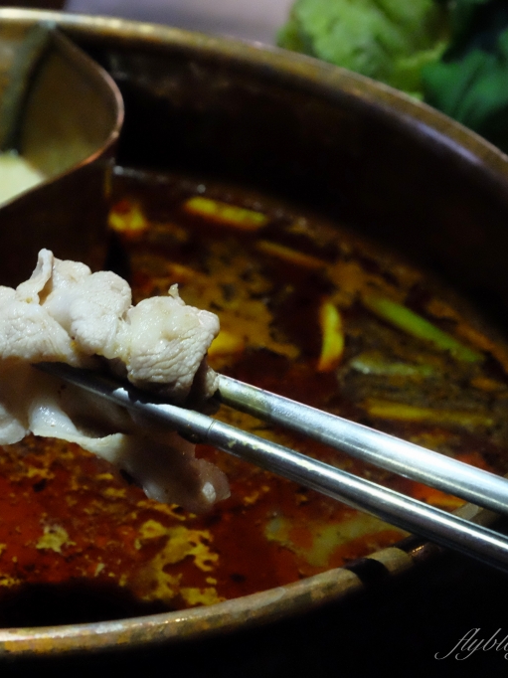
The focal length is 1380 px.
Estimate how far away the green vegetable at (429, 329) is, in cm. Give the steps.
Edges: (366, 295), (476, 361)
Physical span ≈ 4.3 cm
Span in the image = √((476 − 366)² + (361 − 295)²) = 128 px
Depth = focal length × physical span / span in the image = 1380 × 4.3 / 128 = 46.4 cm
